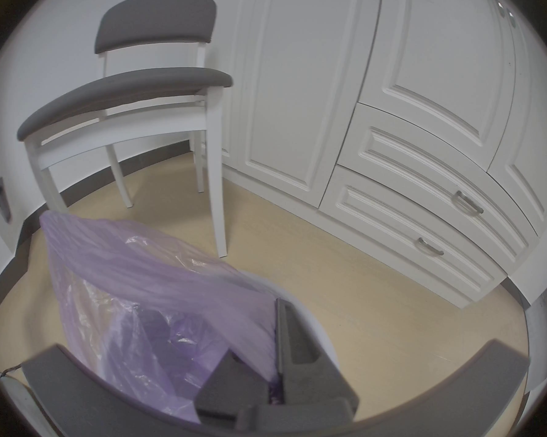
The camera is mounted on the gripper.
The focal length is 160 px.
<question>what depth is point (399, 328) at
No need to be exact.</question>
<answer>330 mm.</answer>
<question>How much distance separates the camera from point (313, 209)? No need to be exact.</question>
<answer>586 mm.</answer>
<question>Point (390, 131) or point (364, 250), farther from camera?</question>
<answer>Point (364, 250).</answer>
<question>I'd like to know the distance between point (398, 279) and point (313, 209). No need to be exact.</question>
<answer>417 mm.</answer>
